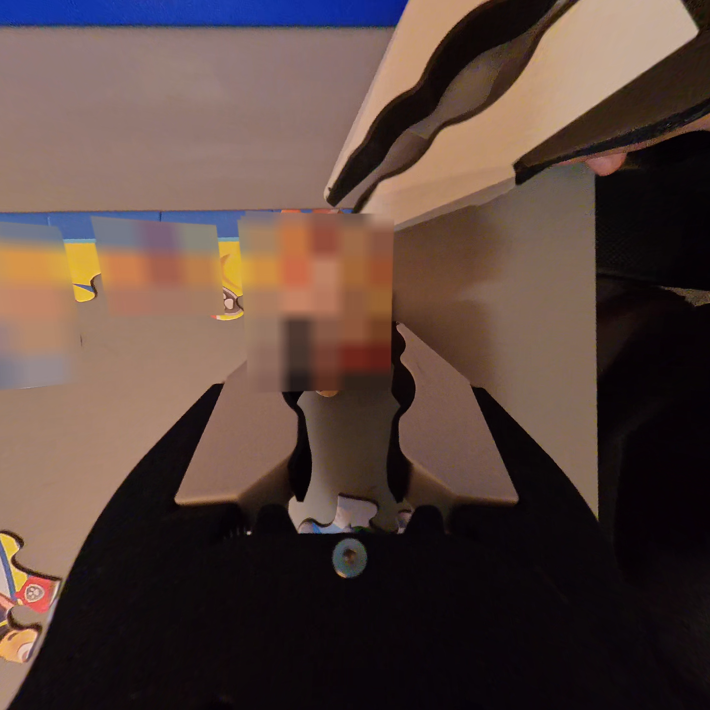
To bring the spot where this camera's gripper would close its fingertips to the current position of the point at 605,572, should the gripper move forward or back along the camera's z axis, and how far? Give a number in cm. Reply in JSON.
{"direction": "back", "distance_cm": 10.1}

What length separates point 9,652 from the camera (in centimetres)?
15.1

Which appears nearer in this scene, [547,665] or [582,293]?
[547,665]

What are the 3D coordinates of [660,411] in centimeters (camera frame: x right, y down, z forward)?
(20.4, 3.8, 19.9)

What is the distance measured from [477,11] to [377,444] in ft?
0.54

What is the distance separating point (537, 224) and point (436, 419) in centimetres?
14.5

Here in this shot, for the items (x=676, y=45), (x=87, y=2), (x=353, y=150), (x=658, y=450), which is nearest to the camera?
(x=676, y=45)

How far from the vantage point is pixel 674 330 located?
0.777ft

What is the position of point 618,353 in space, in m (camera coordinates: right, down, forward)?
(0.210, -0.001, 0.237)

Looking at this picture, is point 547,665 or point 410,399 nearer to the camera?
point 547,665

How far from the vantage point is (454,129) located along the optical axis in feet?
0.30

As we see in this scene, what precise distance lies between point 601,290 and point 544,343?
156mm

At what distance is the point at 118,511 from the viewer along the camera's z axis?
60 mm

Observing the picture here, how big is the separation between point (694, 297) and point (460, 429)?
345mm

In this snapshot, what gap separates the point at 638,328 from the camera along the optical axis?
0.24m

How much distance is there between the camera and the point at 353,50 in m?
0.16

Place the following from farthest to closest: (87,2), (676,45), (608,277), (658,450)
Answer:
(608,277)
(658,450)
(87,2)
(676,45)

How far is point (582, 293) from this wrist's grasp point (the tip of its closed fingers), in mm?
129

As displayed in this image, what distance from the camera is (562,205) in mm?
165

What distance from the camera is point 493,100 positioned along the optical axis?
0.281 feet

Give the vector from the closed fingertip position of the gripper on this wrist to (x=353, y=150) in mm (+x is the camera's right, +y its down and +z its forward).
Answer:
(0, -60, -44)

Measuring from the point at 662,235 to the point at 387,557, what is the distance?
1.019ft

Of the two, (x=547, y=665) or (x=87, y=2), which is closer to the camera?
(x=547, y=665)

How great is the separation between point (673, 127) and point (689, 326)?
247 millimetres

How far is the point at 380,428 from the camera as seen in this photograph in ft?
0.53

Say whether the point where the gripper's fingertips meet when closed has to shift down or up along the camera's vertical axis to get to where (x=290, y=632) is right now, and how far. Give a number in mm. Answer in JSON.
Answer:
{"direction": "down", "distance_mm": 54}

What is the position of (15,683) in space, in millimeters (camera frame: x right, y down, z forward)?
(-172, 167, 151)
